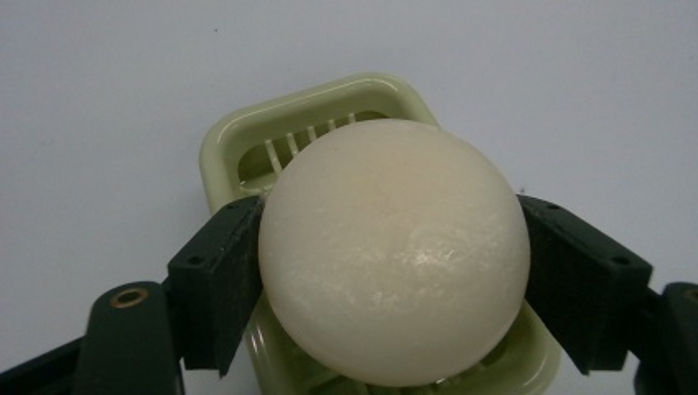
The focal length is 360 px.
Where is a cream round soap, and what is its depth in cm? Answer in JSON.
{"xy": [392, 254], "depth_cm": 7.1}
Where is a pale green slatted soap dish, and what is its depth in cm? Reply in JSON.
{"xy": [249, 152], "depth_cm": 13.9}
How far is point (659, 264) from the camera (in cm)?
14.4
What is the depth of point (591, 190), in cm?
15.8
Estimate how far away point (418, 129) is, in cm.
8.9
